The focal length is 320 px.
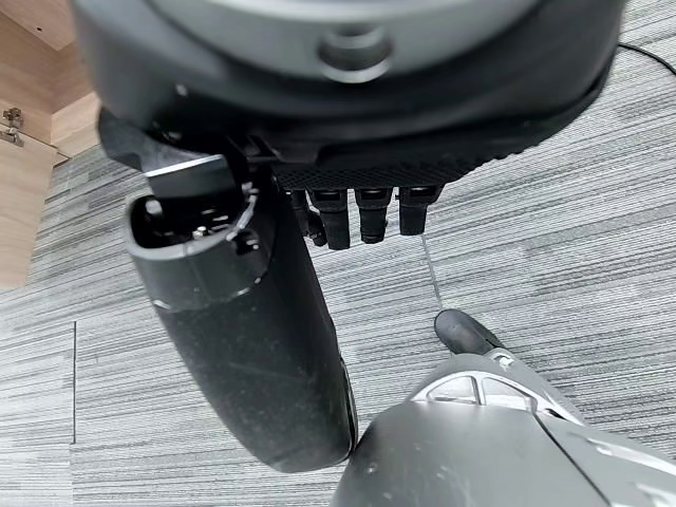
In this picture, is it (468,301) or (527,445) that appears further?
(468,301)

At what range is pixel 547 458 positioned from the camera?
114 millimetres

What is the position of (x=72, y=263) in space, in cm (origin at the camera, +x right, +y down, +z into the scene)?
(-72.6, 0.3, 87.3)

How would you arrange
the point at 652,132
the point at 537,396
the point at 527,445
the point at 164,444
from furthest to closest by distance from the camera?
1. the point at 164,444
2. the point at 652,132
3. the point at 537,396
4. the point at 527,445

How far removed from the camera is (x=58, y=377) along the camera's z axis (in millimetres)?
827

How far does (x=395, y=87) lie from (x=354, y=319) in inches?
22.27

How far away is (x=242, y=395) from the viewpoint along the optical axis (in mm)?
75

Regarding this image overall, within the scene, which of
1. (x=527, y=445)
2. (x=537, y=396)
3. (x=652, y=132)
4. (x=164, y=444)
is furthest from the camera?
(x=164, y=444)

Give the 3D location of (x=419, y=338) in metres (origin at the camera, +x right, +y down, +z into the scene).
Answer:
(0.141, 0.131, 0.553)

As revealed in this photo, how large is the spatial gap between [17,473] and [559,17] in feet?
4.346

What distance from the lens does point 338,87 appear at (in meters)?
0.046

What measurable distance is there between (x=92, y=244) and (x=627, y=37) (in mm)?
1234

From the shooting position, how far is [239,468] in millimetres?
628

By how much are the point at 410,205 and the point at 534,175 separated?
0.515 metres

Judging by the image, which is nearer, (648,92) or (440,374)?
(440,374)

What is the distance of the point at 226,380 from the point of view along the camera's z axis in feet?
0.238

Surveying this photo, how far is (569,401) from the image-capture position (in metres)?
0.467

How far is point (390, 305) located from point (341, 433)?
49.1 centimetres

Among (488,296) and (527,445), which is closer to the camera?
(527,445)

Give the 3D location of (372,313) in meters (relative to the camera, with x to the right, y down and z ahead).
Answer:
(0.063, 0.093, 0.588)

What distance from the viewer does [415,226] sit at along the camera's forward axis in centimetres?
15.4

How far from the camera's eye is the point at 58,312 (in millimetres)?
863

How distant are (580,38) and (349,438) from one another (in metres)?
0.112
